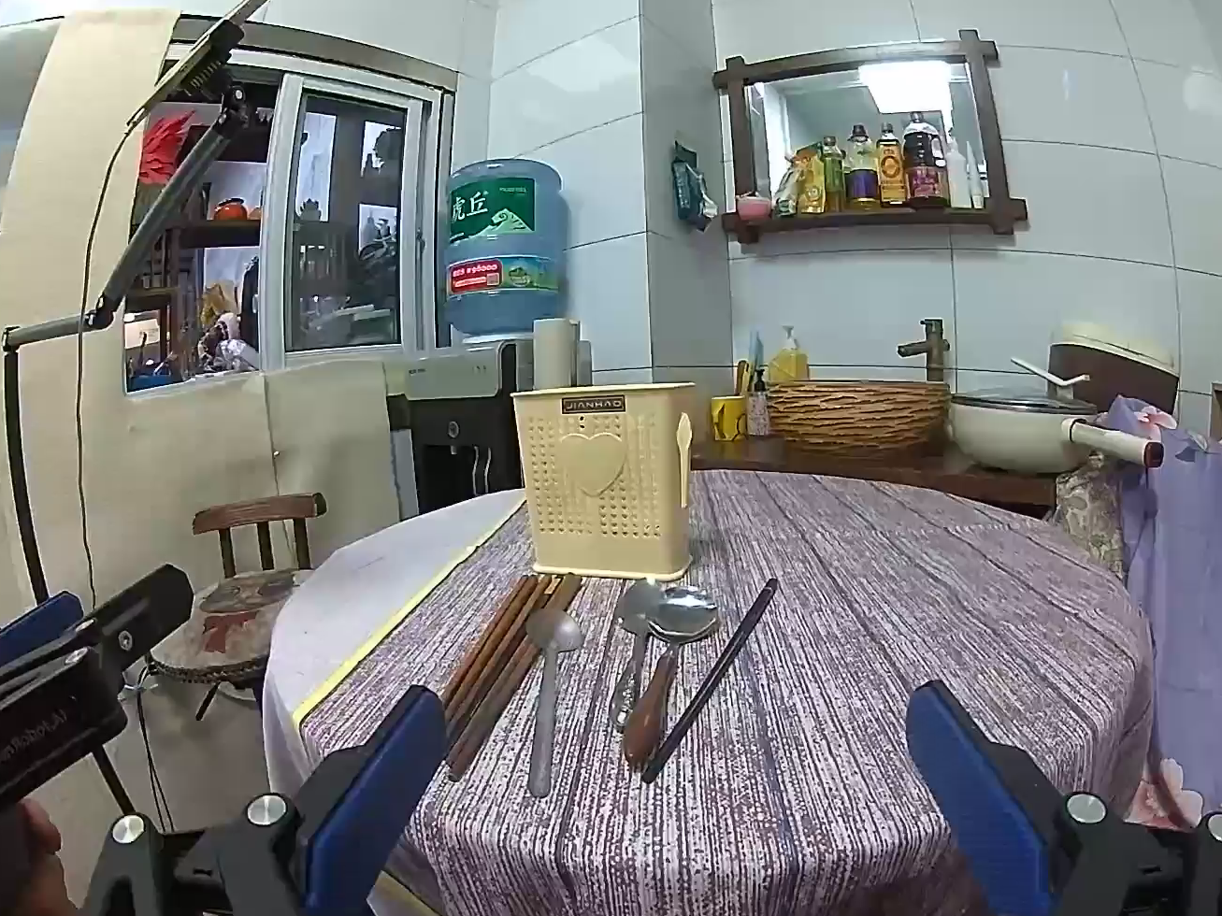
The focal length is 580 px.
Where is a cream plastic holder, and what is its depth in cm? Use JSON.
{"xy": [604, 454], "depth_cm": 43.9}
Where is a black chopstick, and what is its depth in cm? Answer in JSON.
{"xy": [769, 589], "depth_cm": 41.4}
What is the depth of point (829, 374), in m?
1.367
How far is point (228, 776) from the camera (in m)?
0.794
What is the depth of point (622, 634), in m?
0.366
